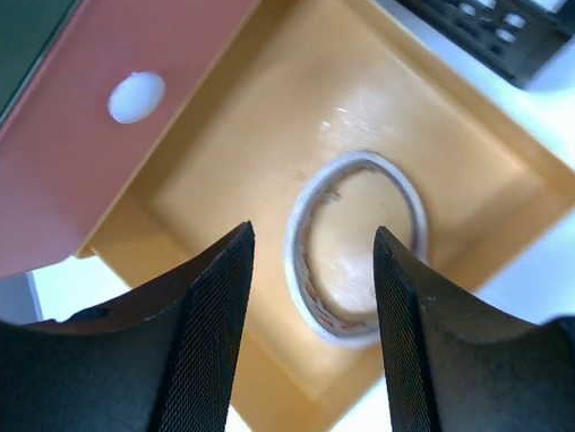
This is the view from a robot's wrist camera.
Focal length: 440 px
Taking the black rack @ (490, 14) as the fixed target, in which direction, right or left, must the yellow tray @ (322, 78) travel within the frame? right
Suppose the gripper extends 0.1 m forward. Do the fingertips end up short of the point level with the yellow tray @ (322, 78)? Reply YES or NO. YES
